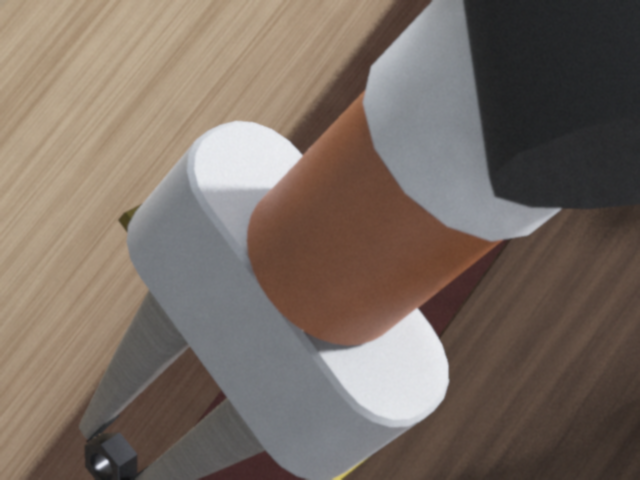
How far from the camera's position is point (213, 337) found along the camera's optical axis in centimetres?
44.0

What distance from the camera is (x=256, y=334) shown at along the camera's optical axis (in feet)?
1.399

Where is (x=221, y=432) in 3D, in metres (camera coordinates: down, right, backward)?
(0.066, -0.034, -0.478)

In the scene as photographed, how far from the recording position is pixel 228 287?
16.79 inches

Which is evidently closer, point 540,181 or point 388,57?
point 540,181

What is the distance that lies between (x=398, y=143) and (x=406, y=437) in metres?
0.589

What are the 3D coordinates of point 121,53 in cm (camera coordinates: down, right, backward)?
(-9.2, -9.7, -68.8)

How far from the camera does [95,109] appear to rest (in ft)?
2.318

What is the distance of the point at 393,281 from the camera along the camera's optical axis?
0.386 metres

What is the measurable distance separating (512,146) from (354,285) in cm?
9.9

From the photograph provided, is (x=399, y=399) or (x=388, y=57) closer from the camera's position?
(x=388, y=57)

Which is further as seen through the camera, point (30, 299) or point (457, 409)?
point (457, 409)

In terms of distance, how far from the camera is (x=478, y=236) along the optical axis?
1.191 feet

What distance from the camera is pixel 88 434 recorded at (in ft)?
1.785

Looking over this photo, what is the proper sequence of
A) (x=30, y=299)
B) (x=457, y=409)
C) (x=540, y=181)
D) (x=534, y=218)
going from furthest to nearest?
(x=457, y=409) > (x=30, y=299) > (x=534, y=218) > (x=540, y=181)

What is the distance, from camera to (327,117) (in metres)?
1.282

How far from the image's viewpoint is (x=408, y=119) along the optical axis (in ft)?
1.143

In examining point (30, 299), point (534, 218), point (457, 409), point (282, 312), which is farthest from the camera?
point (457, 409)

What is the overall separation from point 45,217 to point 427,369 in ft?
1.191

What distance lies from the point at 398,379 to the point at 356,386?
16mm

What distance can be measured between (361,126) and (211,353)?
0.357 feet

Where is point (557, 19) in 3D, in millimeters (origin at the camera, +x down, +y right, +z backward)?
(-46, 50, -294)

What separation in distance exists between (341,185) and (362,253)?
0.020m
